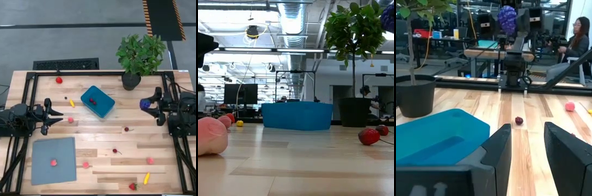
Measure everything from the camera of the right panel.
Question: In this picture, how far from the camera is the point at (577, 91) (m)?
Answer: 0.750 m

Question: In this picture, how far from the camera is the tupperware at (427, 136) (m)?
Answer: 0.382 m

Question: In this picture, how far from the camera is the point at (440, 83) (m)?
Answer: 0.794 m

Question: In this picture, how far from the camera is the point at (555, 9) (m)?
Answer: 4.018 m

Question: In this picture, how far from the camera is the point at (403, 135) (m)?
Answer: 0.349 m

